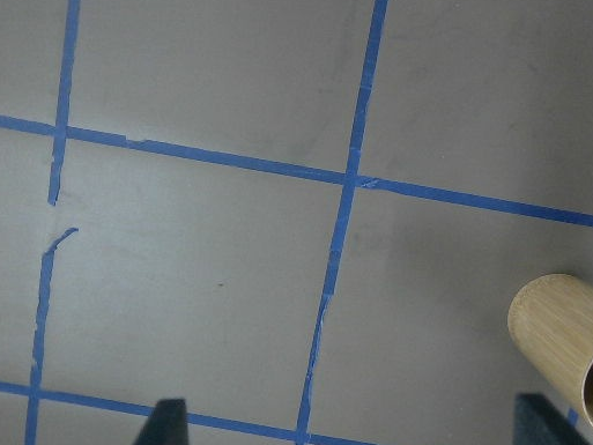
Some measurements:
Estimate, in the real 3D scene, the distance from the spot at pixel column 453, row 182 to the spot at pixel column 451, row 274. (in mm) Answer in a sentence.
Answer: In the real scene, the spot at pixel column 453, row 182 and the spot at pixel column 451, row 274 are separated by 79 mm, point to point.
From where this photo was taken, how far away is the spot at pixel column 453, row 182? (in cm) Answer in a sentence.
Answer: Along the camera's viewing axis, the spot at pixel column 453, row 182 is 44.1 cm out.
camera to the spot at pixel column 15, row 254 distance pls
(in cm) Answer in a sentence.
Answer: Along the camera's viewing axis, the spot at pixel column 15, row 254 is 46.7 cm out.
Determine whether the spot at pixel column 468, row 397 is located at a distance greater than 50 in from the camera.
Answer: No
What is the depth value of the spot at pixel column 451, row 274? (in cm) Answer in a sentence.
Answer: From the lens, the spot at pixel column 451, row 274 is about 45.5 cm away.
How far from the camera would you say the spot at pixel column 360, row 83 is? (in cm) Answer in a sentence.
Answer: From where the picture was taken, the spot at pixel column 360, row 83 is about 43.0 cm away.
